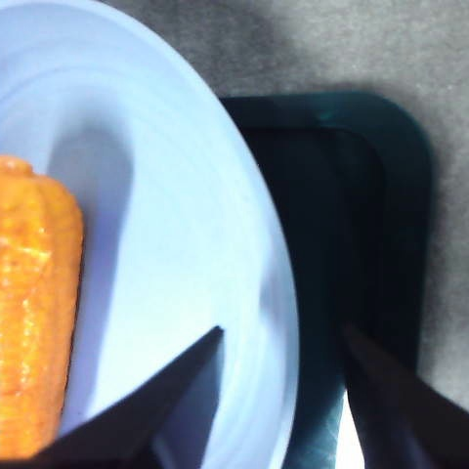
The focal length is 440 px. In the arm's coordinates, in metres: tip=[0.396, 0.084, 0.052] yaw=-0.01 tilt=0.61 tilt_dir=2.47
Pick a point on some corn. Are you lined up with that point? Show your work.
Corn: pixel (15, 314)
Where the gripper would land, going straight down: (284, 338)
Error right in the image ~ -0.084 m
Error up in the image ~ 0.003 m
Image right, in the arm's axes = (cos(yaw), sin(yaw)) = (cos(-0.01), sin(-0.01)) = (1.000, -0.010)
Image up, in the arm's axes = (-sin(yaw), cos(yaw)) = (0.010, 1.000)
Move = error right * image right + error up * image up = -0.084 * (1.000, -0.010) + 0.003 * (0.010, 1.000) = (-0.084, 0.004) m
Goal = tip + move = (0.396, 0.084) + (-0.084, 0.004) = (0.312, 0.088) m
Length of the move = sqrt((-0.084)**2 + 0.004**2) = 0.084 m
Lined up (within 0.02 m)? 0.084 >= 0.02, so no
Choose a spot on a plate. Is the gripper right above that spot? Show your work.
Plate: pixel (186, 225)
Where the gripper would land, going straight down: (284, 338)
Error right in the image ~ -0.044 m
Error up in the image ~ 0.032 m
Image right, in the arm's axes = (cos(yaw), sin(yaw)) = (cos(-0.01), sin(-0.01)) = (1.000, -0.010)
Image up, in the arm's axes = (-sin(yaw), cos(yaw)) = (0.010, 1.000)
Move = error right * image right + error up * image up = -0.044 * (1.000, -0.010) + 0.032 * (0.010, 1.000) = (-0.044, 0.032) m
Goal = tip + move = (0.396, 0.084) + (-0.044, 0.032) = (0.352, 0.116) m
Length of the move = sqrt((-0.044)**2 + 0.032**2) = 0.054 m
Lined up (within 0.02 m)? 0.054 >= 0.02, so no
